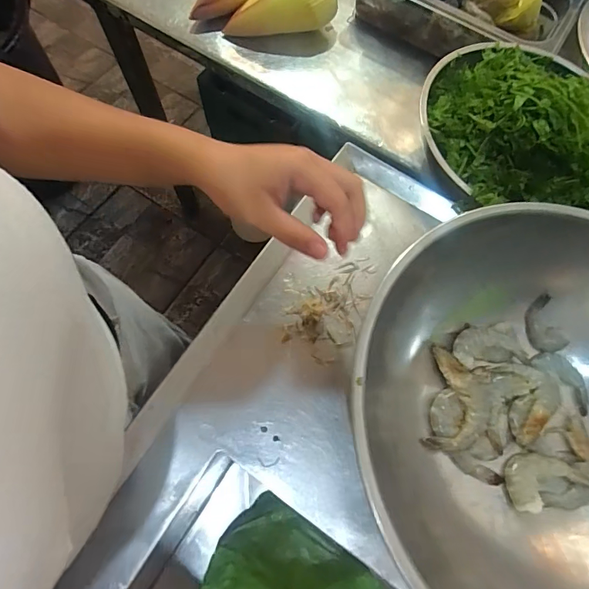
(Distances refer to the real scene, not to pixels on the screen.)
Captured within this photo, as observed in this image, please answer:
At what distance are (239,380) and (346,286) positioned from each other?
13.4 centimetres

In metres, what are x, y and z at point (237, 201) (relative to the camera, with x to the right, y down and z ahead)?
(-0.037, -0.063, 0.276)

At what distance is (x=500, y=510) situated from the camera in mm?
387

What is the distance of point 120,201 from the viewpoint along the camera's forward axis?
1433 mm

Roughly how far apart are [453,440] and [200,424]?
0.215 m

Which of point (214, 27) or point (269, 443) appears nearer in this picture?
point (269, 443)

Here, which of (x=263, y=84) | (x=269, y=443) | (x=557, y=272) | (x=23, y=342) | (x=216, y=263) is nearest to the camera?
(x=23, y=342)

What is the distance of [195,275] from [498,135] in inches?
42.84

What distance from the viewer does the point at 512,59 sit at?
0.443 m

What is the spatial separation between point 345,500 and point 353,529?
20 millimetres

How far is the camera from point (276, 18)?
0.583 metres

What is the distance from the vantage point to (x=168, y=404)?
0.394 metres

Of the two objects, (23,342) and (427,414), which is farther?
(427,414)

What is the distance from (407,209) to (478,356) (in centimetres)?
16.4

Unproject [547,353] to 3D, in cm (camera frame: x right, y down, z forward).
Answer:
(24.2, 5.3, 41.6)

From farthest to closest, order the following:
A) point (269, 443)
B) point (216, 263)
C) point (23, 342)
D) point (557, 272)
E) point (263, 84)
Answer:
point (216, 263)
point (263, 84)
point (269, 443)
point (557, 272)
point (23, 342)

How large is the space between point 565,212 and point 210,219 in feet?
4.025

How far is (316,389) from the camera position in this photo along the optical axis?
1.326ft

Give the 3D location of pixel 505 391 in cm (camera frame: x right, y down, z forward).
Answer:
(19.4, 8.4, 40.6)

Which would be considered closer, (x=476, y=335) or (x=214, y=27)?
(x=476, y=335)

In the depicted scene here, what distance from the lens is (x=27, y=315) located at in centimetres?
19.2

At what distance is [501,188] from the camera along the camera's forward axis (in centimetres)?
42.4

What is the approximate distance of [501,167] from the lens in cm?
42.2
